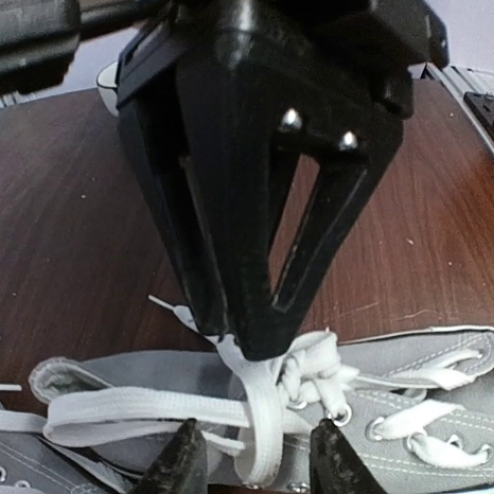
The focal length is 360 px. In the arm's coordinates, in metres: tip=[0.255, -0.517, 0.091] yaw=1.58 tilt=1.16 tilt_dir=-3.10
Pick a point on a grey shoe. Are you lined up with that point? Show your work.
Grey shoe: pixel (464, 408)
Going straight down, the gripper lands at: (258, 434)
Error right in the picture: about 0.078 m
Error up in the picture: about 0.007 m
Picture right, in the arm's axes = (cos(yaw), sin(yaw)) = (cos(1.58), sin(1.58)) = (-0.009, 1.000)
Picture up, in the arm's axes = (-sin(yaw), cos(yaw)) = (-1.000, -0.009)
Move = error right * picture right + error up * picture up = 0.078 * (-0.009, 1.000) + 0.007 * (-1.000, -0.009) = (-0.008, 0.078) m
Target = tip + move = (0.255, -0.517) + (-0.008, 0.078) = (0.247, -0.439) m
Distance to move = sqrt((-0.008)^2 + 0.078^2) = 0.078 m
Lined up (within 0.02 m)? 0.078 >= 0.02, so no
